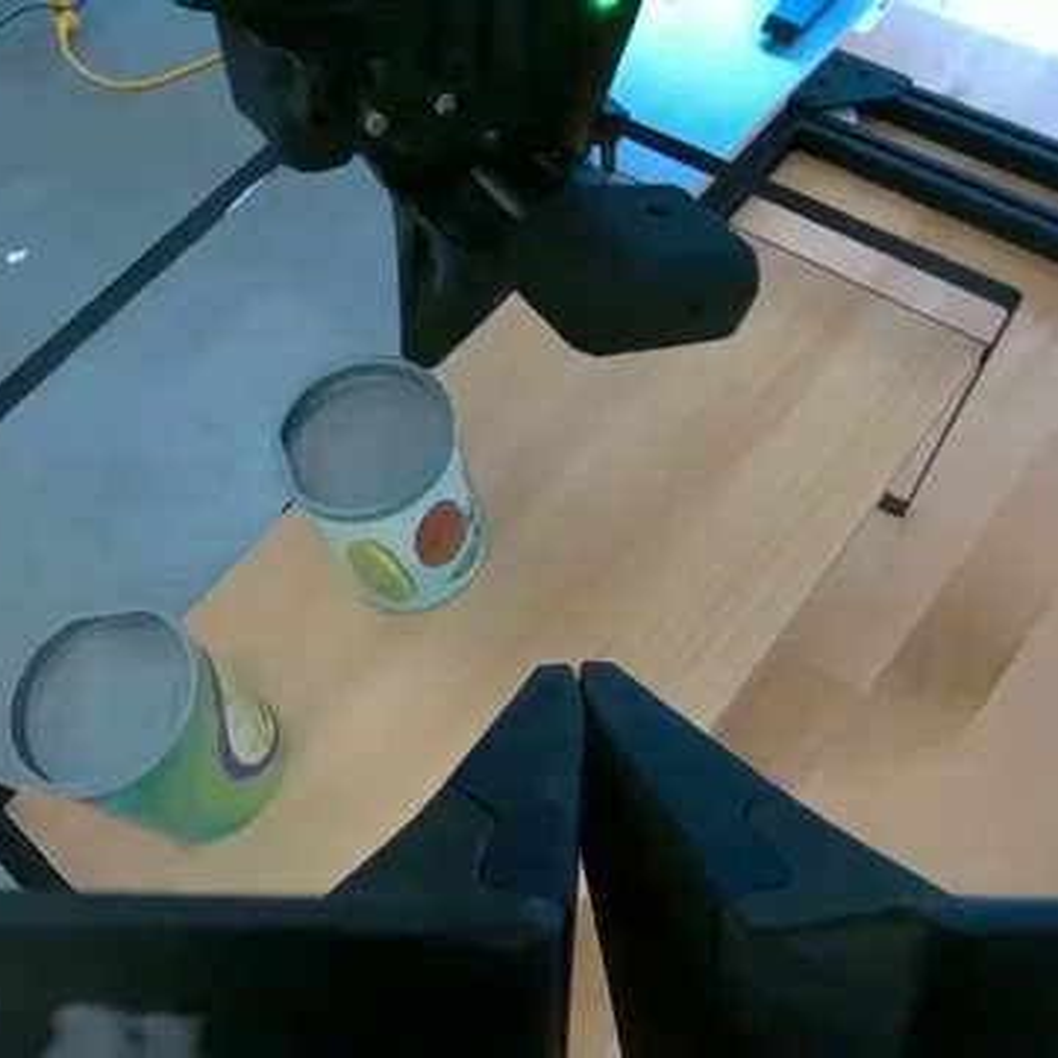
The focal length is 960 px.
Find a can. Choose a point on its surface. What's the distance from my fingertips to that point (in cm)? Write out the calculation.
Where the fingertips would meet: at (566, 705), depth ≈ 11.0 cm
Can: at (368, 427), depth ≈ 33.2 cm
Forward = object depth - fingertip depth = 33.2 - 11.0 = 22.2 cm
Right of the fingertips ≈ -4.8 cm
Down from the fingertips ≈ -5.8 cm
Distance = √(forward² + right² + down²) = √(22.2² + (-4.8)² + (-5.8)²) = 23.4 cm
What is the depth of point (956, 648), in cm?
49.5
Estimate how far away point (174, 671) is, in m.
0.302
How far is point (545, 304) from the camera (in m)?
0.241
